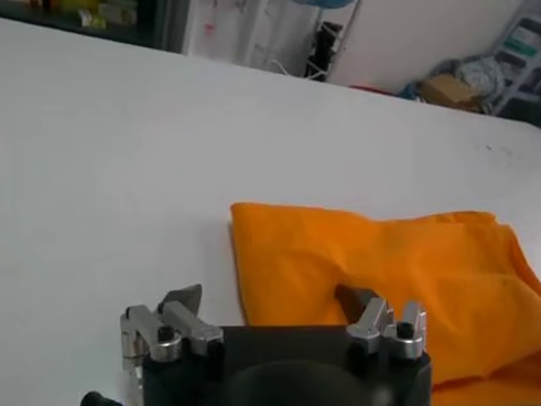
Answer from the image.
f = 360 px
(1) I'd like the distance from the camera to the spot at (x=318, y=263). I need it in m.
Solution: 0.260 m
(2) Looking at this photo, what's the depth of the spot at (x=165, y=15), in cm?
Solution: 146.6 cm
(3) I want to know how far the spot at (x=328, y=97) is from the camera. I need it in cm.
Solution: 57.8 cm
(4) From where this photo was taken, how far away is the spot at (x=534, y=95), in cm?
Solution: 248.1 cm
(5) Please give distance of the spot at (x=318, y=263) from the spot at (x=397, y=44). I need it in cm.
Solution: 225.5 cm
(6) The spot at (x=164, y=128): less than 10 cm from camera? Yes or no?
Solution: no
